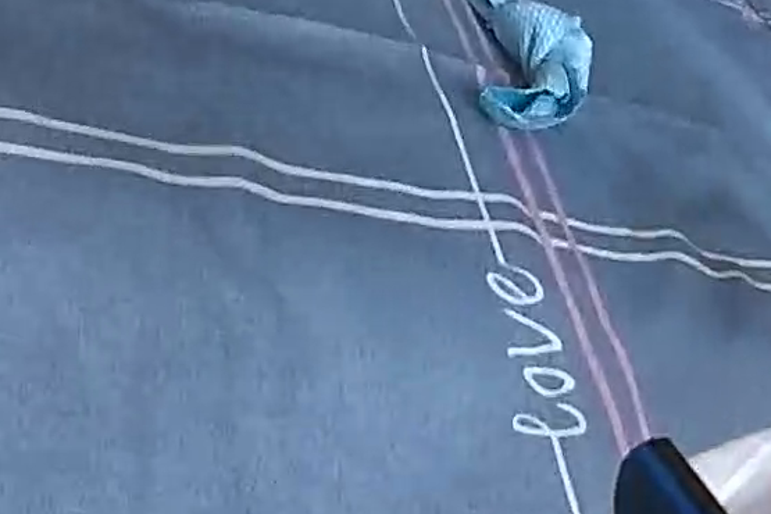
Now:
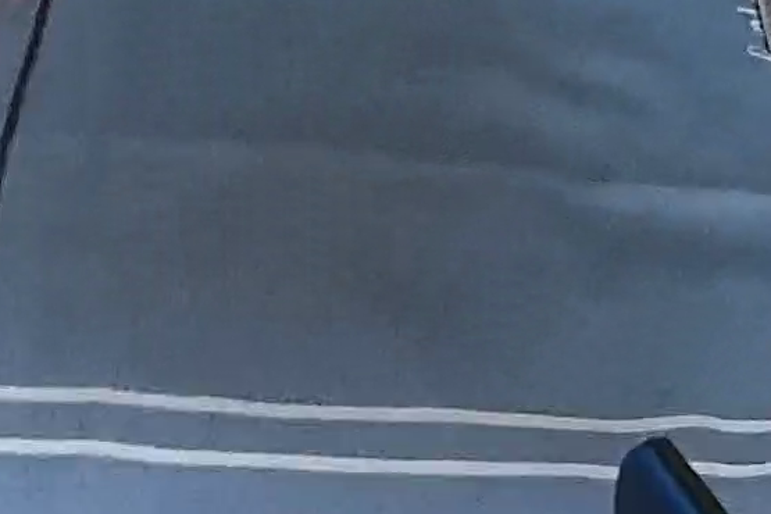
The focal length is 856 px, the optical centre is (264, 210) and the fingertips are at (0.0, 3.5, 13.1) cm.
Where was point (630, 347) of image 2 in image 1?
[195, 102]
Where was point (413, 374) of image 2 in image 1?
[2, 90]
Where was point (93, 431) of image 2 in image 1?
out of view
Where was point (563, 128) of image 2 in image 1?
out of view
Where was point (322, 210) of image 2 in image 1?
out of view
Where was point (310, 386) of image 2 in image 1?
out of view
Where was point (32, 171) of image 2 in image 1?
out of view
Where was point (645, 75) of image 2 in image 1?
out of view
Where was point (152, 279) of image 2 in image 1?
out of view
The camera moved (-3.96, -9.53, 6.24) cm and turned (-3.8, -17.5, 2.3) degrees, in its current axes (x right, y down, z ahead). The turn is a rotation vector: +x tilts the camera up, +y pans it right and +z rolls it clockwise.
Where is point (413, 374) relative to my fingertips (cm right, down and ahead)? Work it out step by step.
Match in image 1: (2, 90)
Lens distortion: small
With the camera's turn undone = (2, 90) rotated by (3.8, 17.5, -2.3) degrees = (264, 43)
Disparity in y = 43 - 374 = -331 px
Pixels from centre = 43 - 210 = -167 px
Depth = (focal length × move down - pixels from centre × move ahead) / disparity = (856 × (-9.53) - (-167) × 6.24) / (-331) = (-8157.68 - (-1042.08)) / (-331) = -7115.6 / (-331) = 21.5 cm
Right of the camera = (x - centre x) × depth / focal length = (413 - 264) × 21.5 / 856 = 3.7 cm
Down from the camera = (y - centre y) × depth / focal length = (374 - 210) × 21.5 / 856 = 4.1 cm
From the fingertips = (right, down, depth) - fingertips = (3.7, 4.1, 21.5) - (0.0, 3.5, 13.1) = (3.7, 0.6, 8.4) cm
Between the fingers? no
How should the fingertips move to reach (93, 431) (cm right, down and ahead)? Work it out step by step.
Match in image 1: out of view, so can't triangulate
Depth ≈ 19.0 cm
Right of the camera ≈ -3.9 cm
Down from the camera ≈ 5.1 cm
From the fingertips = (right, down, depth) - fingertips = (-3.9, 5.1, 19.0) - (0.0, 3.5, 13.1) = (-3.9, 1.6, 5.9) cm
Between the fingers? no
